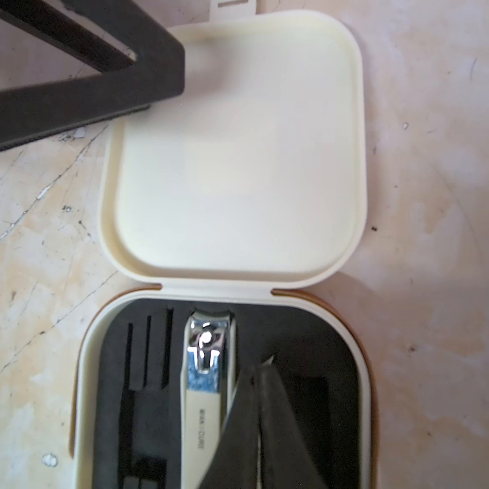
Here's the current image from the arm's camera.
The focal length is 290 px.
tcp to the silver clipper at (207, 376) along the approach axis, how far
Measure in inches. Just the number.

0.3

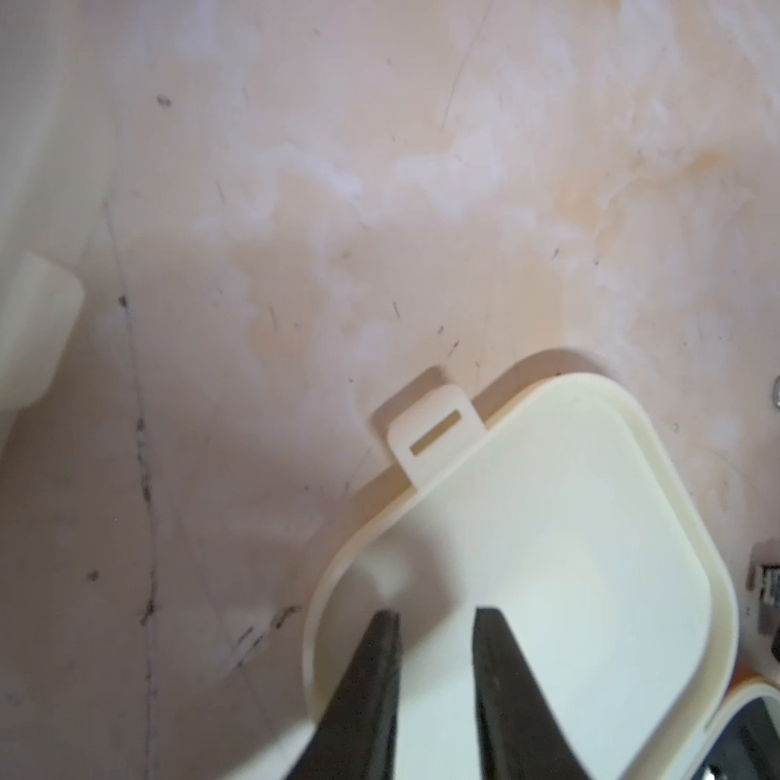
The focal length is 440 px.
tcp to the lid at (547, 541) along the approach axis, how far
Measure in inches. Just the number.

0.9

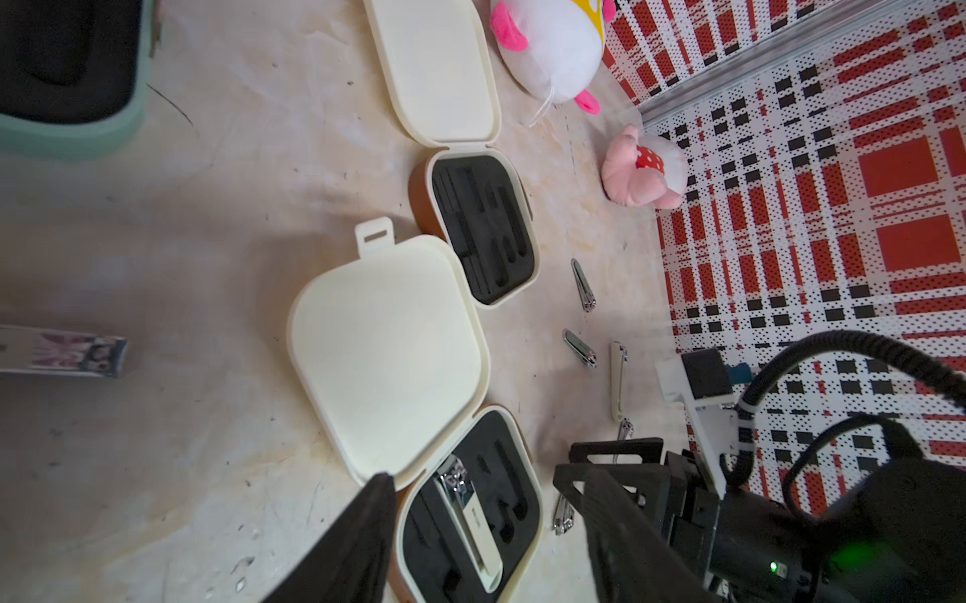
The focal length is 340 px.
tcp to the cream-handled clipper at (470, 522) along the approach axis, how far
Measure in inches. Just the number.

2.3

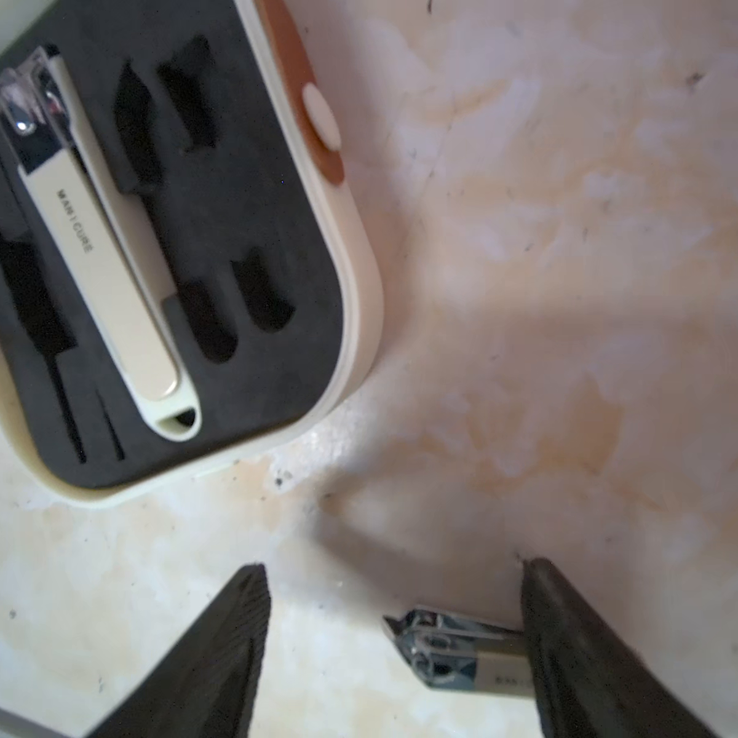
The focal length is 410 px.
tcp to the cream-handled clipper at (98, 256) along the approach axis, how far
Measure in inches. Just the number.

1.3

